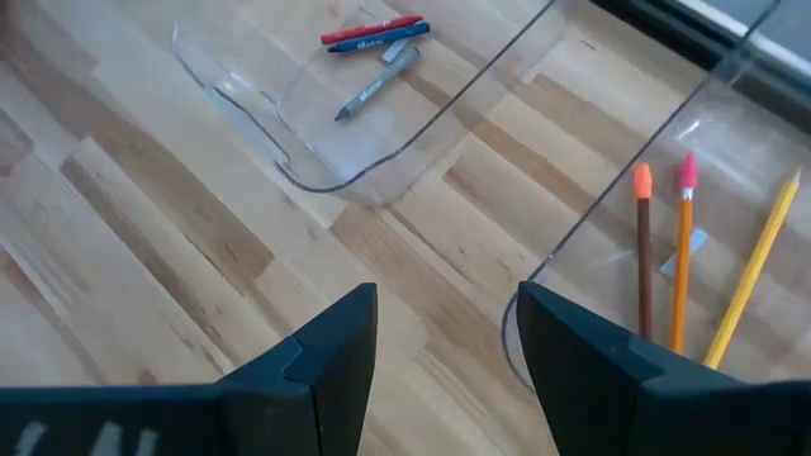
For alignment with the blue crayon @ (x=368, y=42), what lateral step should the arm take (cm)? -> 5.0 centimeters to the left.
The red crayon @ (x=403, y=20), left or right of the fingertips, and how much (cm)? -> 2.0 centimeters to the left.
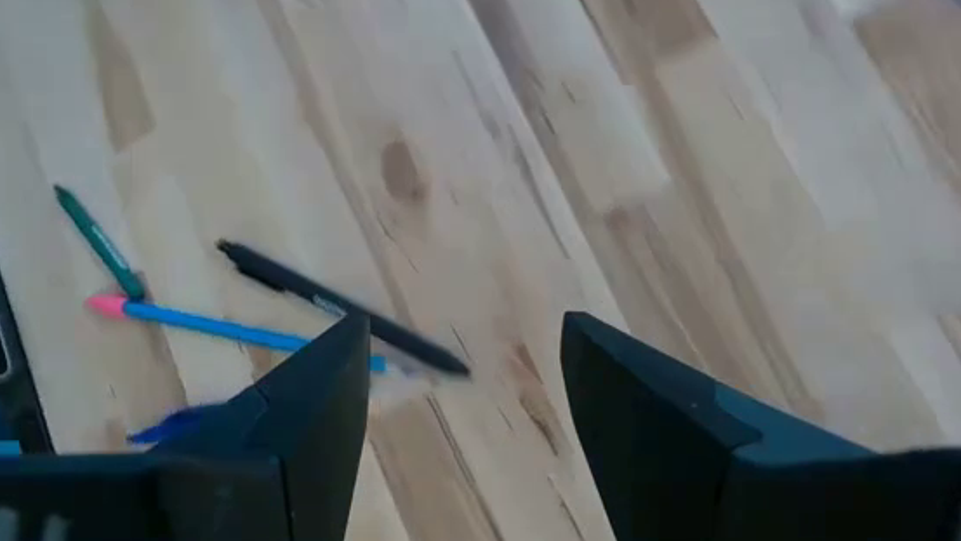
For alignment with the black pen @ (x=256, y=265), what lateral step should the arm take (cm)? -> 9.5 centimeters to the left.
